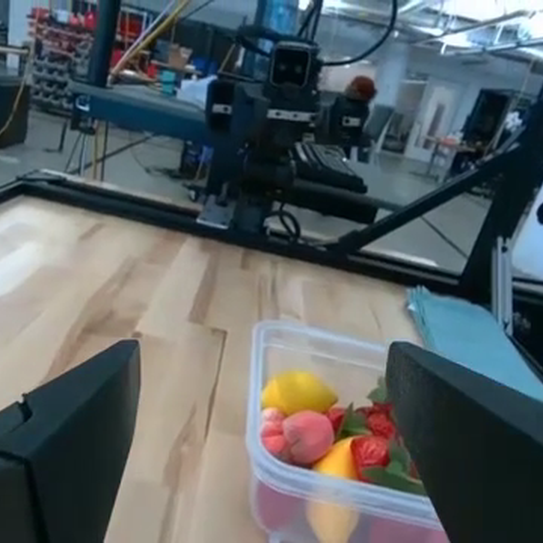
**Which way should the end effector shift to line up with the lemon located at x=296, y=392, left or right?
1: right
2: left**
1

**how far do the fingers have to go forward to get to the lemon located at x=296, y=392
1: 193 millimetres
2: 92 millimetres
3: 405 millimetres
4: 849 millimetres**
1

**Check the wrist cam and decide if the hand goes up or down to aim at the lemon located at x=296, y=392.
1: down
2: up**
1

